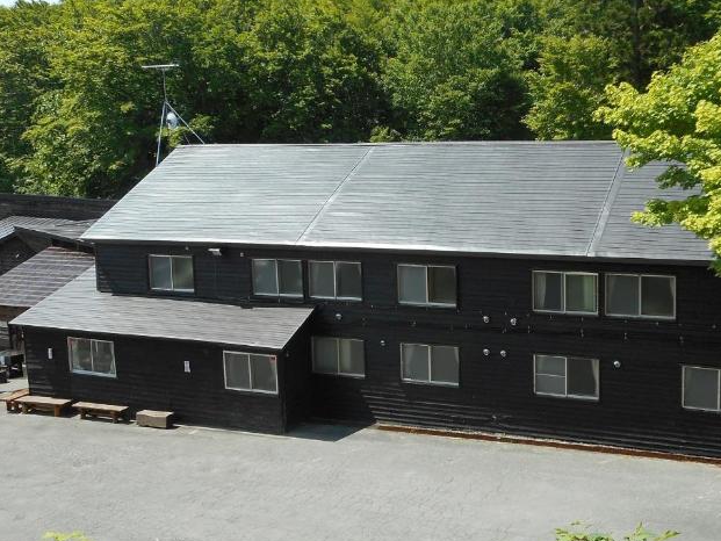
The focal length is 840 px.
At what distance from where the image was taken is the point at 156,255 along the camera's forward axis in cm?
2758

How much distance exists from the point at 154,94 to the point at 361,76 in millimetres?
12995

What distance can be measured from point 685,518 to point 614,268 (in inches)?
245

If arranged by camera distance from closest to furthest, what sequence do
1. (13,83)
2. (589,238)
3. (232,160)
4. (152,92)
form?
1. (589,238)
2. (232,160)
3. (152,92)
4. (13,83)

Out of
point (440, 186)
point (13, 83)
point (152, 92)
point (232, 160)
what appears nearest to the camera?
point (440, 186)

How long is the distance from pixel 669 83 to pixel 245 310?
566 inches

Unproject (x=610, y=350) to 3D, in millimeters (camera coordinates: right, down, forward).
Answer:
(6332, 2025, 21079)

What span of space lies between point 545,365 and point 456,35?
34.1m

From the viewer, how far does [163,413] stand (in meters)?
25.9

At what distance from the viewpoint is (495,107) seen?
2048 inches

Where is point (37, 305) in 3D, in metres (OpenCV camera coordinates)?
(-10.42, 1.11, 28.76)

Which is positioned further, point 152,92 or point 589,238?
point 152,92

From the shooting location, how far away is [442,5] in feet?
190

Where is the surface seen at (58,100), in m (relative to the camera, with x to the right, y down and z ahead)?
(-18.33, -10.45, 53.18)

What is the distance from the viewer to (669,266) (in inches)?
784

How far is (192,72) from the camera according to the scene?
4846 centimetres

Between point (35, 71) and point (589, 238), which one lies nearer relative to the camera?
point (589, 238)

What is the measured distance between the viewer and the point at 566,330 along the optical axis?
2152 cm

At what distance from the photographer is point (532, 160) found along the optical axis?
80.5 feet

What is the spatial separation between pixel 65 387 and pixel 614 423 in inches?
674

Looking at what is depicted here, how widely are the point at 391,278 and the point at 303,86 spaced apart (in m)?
29.5

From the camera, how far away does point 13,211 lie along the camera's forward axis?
38712 mm
